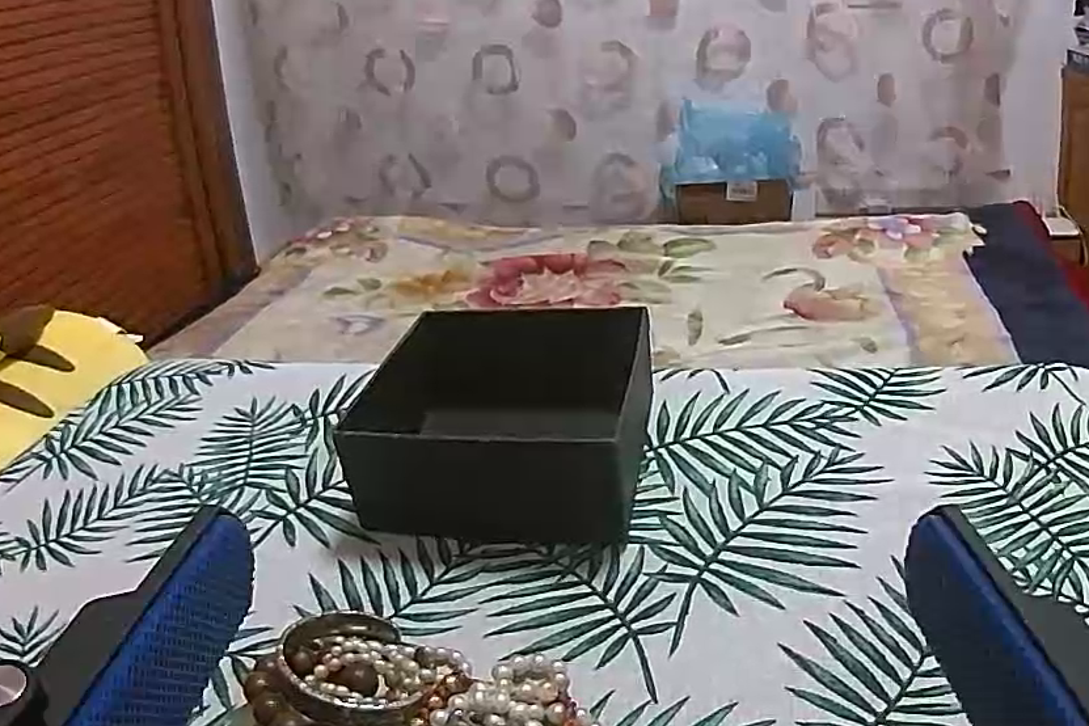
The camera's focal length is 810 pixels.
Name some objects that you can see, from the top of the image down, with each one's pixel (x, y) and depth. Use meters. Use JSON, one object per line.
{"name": "blue plastic bag", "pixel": [713, 143], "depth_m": 2.144}
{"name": "floral blanket", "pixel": [890, 288], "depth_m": 1.234}
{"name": "black box", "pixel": [522, 425], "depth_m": 0.436}

